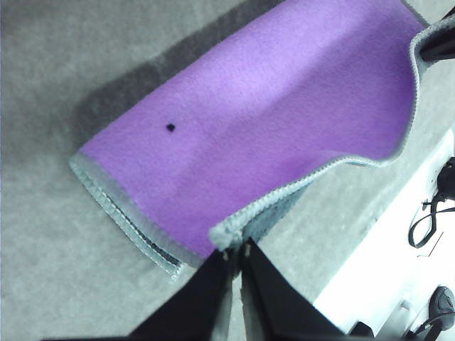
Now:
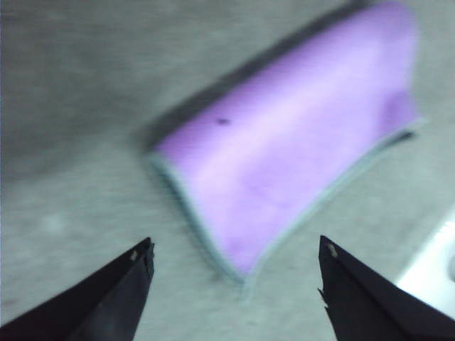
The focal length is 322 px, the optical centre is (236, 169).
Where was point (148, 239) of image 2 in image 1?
on the gripper
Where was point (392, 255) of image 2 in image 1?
[351, 227]
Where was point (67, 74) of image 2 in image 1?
out of view
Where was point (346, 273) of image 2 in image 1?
on the gripper
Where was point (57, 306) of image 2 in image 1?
on the gripper
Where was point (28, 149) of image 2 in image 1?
out of view
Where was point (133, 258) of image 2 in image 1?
on the gripper
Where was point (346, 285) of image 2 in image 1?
on the gripper
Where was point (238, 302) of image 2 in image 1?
hidden
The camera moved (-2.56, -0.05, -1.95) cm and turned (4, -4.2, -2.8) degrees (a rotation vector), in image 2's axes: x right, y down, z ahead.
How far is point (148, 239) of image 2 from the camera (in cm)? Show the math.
In image 1: it moves with the camera, so can't triangulate
Estimated depth ≈ 12.6 cm
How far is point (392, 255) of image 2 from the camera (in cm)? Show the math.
In image 1: (351, 227)
Lens distortion: small
With the camera's turn undone = (351, 227) rotated by (-4, 4.2, 2.8) degrees = (377, 259)
Parallax in x = 377 - 392 = -15 px
Pixels from centre = 377 - 236 = 141 px
Depth = (focal length × move right - pixels from centre × move ahead) / parallax = (322 × (-2.56) - 141 × (-1.95)) / (-15) = (-824.32 - (-274.95)) / (-15) = -549.37 / (-15) = 36.6 cm
